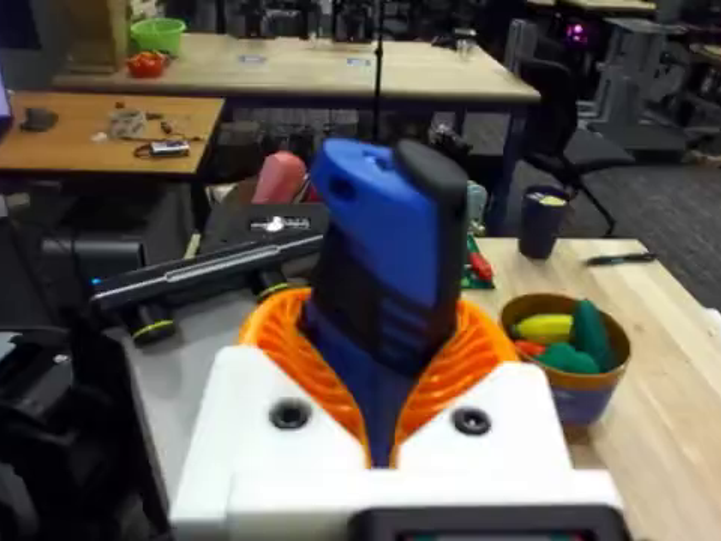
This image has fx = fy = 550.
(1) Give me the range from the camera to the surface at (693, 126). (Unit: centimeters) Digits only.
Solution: 392.4
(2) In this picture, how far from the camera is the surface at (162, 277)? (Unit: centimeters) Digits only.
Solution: 26.4
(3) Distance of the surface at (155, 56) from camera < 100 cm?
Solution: no
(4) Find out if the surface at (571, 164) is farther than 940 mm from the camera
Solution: yes
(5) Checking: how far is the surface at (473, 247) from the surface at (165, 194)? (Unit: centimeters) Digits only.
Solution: 113.5
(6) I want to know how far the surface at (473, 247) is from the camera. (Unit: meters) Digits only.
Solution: 0.907
